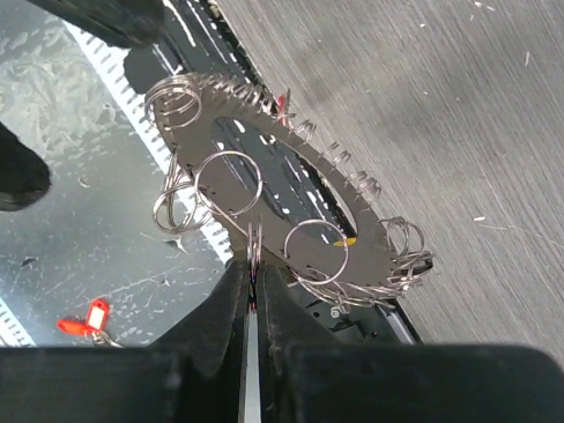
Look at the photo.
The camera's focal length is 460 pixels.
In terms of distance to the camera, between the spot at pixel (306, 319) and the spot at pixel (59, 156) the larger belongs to the spot at pixel (59, 156).
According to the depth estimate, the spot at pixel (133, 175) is 46 cm from the camera.
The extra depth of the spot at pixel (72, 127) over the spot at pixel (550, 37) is 14 cm.
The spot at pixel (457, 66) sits 34 cm from the camera.
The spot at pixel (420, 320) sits 42 cm from the camera.
